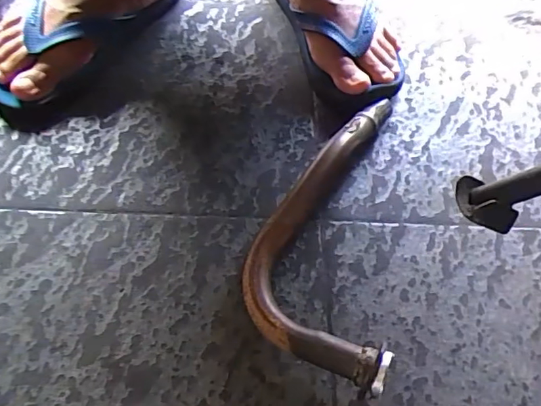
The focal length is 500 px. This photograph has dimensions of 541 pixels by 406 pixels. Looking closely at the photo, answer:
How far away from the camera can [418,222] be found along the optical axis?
471 millimetres

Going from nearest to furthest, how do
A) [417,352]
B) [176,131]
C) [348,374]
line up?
1. [348,374]
2. [417,352]
3. [176,131]

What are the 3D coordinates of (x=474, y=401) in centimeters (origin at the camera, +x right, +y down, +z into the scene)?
(15.9, 15.5, 39.0)

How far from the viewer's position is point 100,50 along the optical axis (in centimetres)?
51.7

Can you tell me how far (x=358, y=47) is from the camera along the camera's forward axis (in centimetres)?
52.5

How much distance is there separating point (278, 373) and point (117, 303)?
5.59 inches

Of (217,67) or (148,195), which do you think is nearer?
(148,195)

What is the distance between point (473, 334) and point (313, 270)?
0.466 feet

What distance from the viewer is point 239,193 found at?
0.471 meters

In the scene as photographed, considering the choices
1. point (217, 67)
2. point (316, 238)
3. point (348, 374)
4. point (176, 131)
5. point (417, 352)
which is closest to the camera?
point (348, 374)

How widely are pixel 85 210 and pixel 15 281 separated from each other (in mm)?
83

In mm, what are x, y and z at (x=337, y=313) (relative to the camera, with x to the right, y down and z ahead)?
(56, 92, 418)

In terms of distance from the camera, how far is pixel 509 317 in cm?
42.7

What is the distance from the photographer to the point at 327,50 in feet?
1.737

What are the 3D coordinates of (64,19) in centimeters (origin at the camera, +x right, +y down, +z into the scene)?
(-20.1, -18.0, 49.5)

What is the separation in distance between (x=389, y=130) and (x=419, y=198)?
0.084 m

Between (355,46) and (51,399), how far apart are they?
1.393ft

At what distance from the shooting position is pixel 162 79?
1.769 ft

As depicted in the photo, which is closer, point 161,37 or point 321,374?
point 321,374

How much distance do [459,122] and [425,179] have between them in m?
0.089

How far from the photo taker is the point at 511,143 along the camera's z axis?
528mm

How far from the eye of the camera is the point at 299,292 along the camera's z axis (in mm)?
425

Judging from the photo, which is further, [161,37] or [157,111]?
[161,37]
